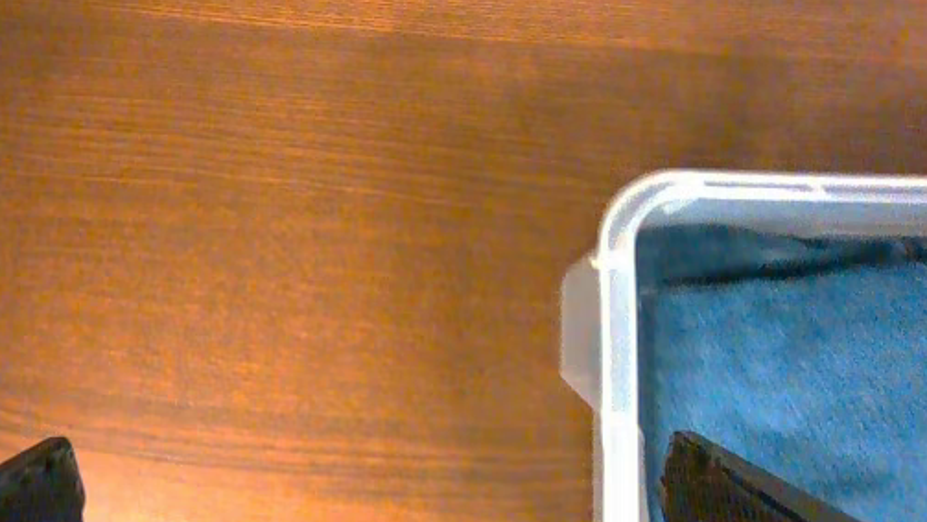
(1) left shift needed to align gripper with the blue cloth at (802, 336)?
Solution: No
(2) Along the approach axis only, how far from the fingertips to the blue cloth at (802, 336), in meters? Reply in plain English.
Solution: The blue cloth at (802, 336): 0.114 m.
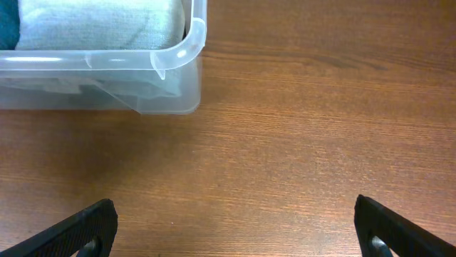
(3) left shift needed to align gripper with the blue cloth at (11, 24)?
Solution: Yes
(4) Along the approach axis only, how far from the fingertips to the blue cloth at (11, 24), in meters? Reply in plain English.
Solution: The blue cloth at (11, 24): 0.148 m.
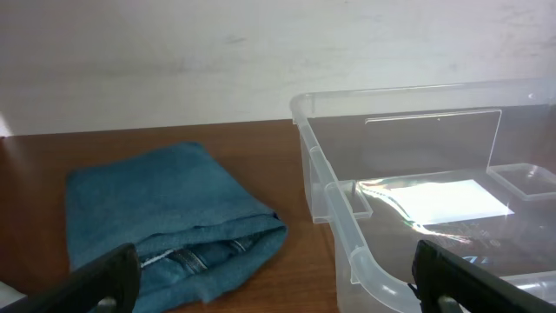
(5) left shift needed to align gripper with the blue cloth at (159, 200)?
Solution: Yes
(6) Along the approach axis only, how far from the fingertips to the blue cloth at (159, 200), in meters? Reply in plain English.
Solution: The blue cloth at (159, 200): 0.180 m.
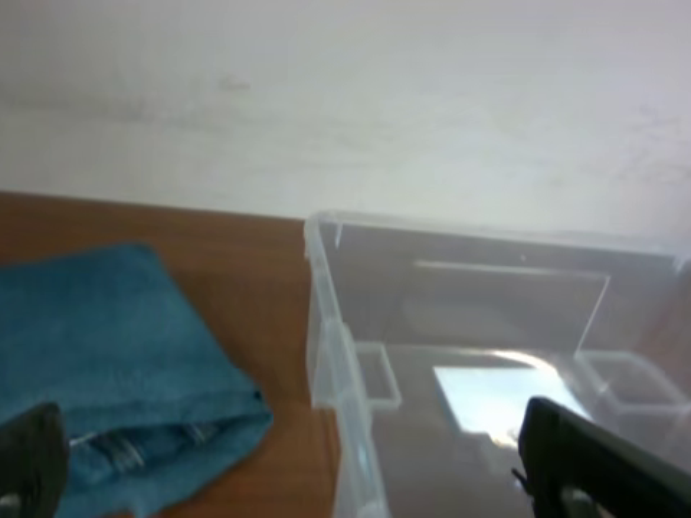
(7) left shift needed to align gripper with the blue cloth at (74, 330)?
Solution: Yes
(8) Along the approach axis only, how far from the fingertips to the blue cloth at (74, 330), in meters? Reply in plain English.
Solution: The blue cloth at (74, 330): 0.207 m.
